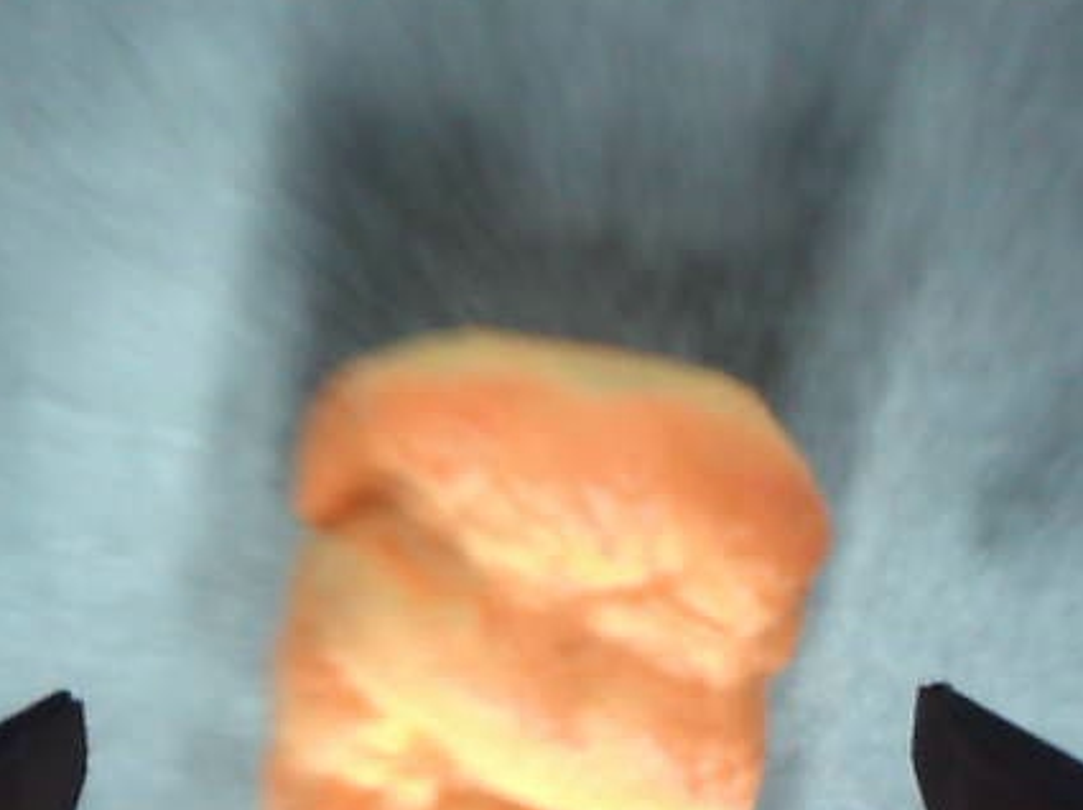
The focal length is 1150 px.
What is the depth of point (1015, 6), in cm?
13.1
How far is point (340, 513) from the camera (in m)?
0.128
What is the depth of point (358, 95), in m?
0.142
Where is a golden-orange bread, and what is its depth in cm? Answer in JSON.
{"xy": [531, 686], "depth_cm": 12.0}
